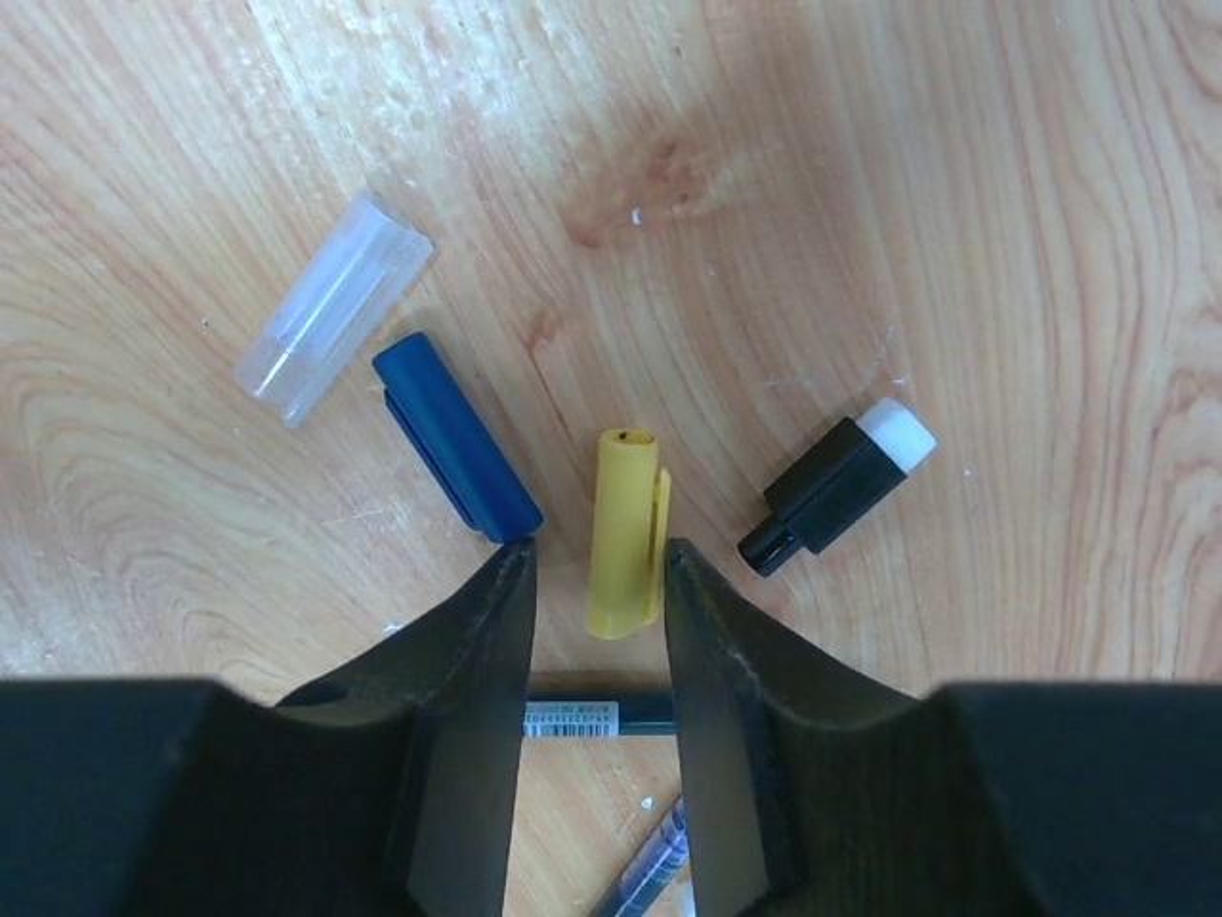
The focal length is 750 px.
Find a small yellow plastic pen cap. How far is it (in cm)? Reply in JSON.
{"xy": [634, 488], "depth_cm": 14.3}
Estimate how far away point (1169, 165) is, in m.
0.130
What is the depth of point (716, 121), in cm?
12.5
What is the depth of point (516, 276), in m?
0.133
